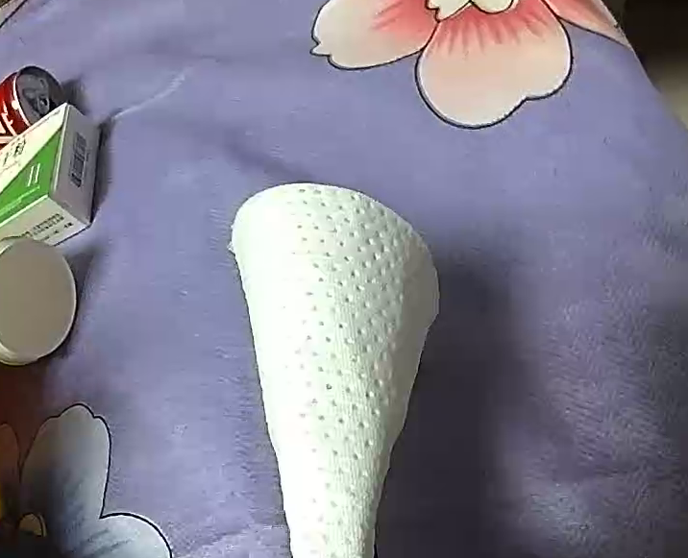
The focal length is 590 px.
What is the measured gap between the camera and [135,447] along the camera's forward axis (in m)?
0.195

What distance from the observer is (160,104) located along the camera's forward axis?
29.0cm

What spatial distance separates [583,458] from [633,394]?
0.021 meters

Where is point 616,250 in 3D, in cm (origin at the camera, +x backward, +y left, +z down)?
(-15.5, -7.6, -1.1)

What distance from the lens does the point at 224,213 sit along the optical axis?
229 mm

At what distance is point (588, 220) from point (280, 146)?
0.406 feet

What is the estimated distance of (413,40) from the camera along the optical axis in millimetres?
229

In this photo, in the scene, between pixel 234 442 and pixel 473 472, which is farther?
pixel 234 442

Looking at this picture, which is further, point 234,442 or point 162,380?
point 162,380

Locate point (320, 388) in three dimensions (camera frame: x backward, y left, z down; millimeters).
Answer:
(-93, 4, 17)

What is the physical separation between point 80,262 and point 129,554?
0.465ft

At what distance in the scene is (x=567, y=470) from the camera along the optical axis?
132 millimetres

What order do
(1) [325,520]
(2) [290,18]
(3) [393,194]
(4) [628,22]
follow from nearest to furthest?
(1) [325,520], (3) [393,194], (2) [290,18], (4) [628,22]

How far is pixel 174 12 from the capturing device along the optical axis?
1.084ft

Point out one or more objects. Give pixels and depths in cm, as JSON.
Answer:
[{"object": "bench", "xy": [582, 273], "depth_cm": 15.6}, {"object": "white paper towel", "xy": [332, 330], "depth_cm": 9.7}]

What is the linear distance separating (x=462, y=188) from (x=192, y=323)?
0.105m

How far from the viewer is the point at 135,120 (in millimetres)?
294

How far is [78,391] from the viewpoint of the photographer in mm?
222
